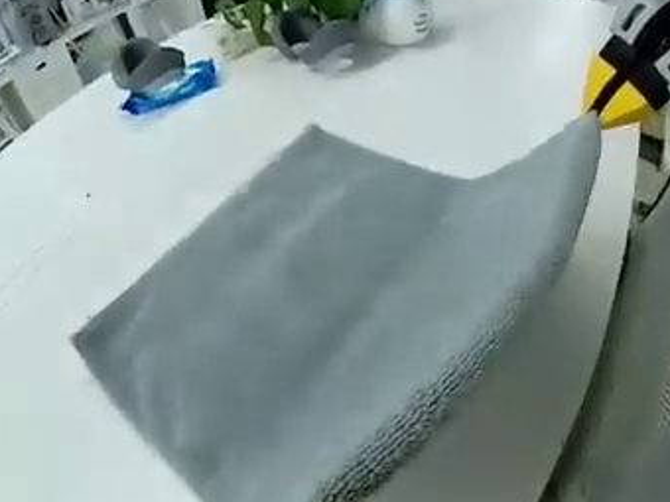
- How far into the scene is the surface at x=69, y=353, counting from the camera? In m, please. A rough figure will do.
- Somewhere near 0.32 m.
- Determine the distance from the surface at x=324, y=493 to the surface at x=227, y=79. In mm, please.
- Best guess: 721 mm.
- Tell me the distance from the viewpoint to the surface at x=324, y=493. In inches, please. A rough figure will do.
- Depth: 4 in.
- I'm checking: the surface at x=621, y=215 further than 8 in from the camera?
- yes
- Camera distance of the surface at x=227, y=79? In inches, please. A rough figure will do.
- Maybe 27 in.
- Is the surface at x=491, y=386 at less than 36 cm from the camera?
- yes
